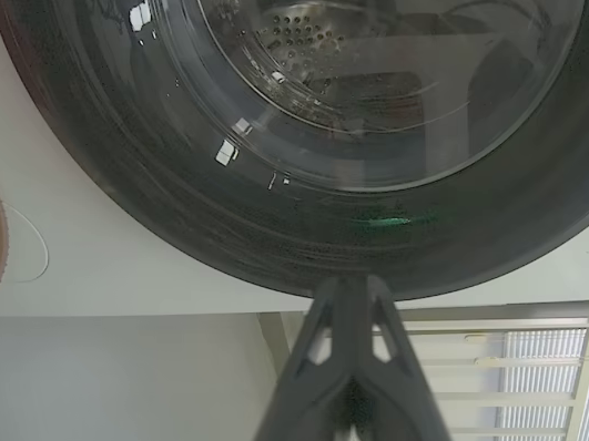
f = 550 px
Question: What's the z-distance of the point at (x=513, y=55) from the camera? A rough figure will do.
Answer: 15 in

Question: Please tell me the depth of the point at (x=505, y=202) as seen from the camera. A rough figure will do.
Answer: 16 in

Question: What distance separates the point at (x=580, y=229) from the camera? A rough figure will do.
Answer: 16 in

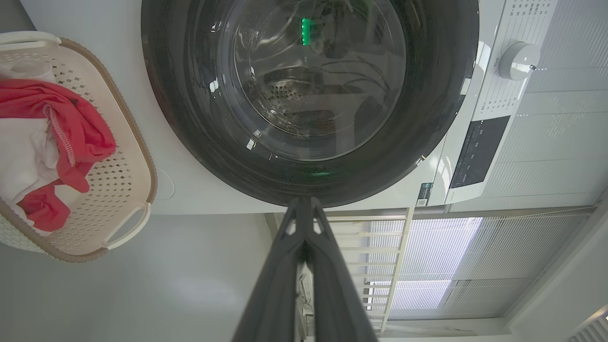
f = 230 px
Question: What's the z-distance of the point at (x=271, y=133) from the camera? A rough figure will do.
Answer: 18 in

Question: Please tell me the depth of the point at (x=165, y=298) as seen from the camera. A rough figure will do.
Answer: 26 in

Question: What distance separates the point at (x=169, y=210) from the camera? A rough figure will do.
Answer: 22 in

